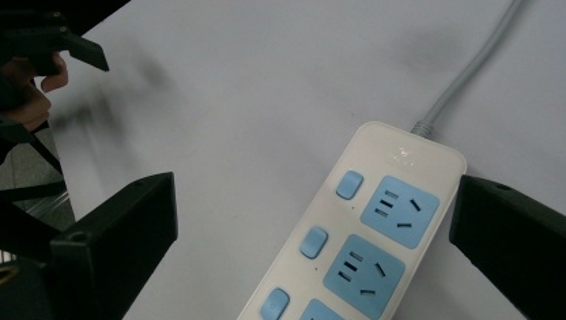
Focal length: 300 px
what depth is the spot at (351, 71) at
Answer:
0.263 metres
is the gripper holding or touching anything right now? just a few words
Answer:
nothing, the jaws are open and empty
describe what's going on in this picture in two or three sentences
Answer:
a white power strip with light blue sockets and switches lies on a plain pale surface, with a grey cord running off toward the top right. two dark gripper jaws stick in from the left and right sides. at the upper left, part of a hand and some dark equipment can be seen past the edge of the surface.
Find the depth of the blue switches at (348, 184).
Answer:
0.185 metres
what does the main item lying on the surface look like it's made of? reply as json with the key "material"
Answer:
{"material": "plastic"}
